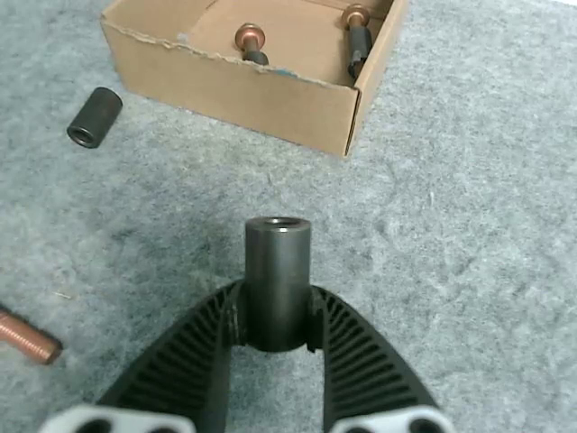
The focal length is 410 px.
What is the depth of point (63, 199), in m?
0.214
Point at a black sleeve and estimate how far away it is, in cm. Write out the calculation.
Pixel: (277, 280)
Endpoints: (276, 352), (278, 217)
Apparent size = √((278 − 276)² + (352 − 217)²) = 135 px
Real size ≈ 3.8 cm
Distance = focal length × real size / apparent size = 410 × 3.8 / 135 = 11.5 cm
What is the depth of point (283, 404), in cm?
16.4
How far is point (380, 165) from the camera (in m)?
0.237
